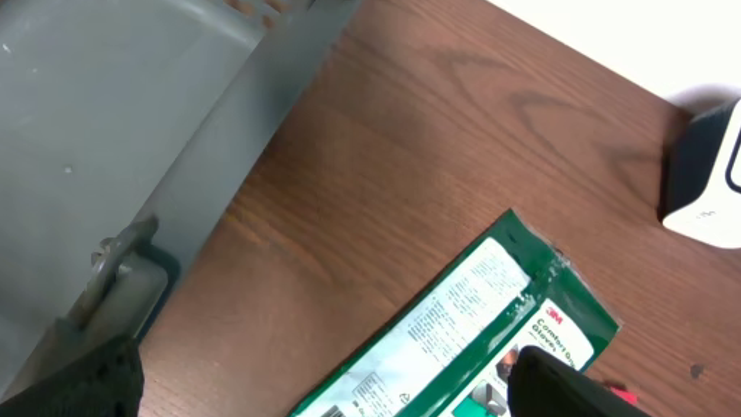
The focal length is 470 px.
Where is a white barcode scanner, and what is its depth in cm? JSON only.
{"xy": [722, 187], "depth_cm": 40.9}
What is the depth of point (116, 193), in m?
0.363
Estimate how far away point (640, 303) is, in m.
0.434
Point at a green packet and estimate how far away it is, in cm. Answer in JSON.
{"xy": [407, 407], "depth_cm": 35.6}
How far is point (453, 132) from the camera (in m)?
0.451
